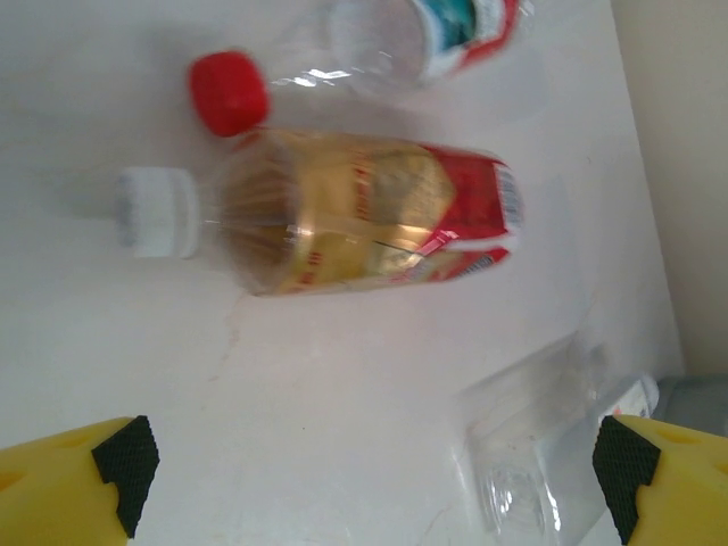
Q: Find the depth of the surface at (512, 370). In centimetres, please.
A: 31.5 centimeters
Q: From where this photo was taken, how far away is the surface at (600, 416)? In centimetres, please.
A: 28.8 centimeters
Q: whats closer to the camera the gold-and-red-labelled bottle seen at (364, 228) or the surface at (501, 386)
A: the gold-and-red-labelled bottle seen at (364, 228)
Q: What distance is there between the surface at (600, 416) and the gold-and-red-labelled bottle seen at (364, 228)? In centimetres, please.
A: 22.2 centimeters
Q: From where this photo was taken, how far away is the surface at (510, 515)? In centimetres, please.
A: 28.5 centimeters
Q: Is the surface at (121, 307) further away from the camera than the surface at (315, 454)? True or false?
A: false
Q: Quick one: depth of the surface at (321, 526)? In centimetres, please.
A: 20.5 centimeters
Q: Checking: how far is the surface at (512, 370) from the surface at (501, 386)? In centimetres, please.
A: 1.7 centimeters
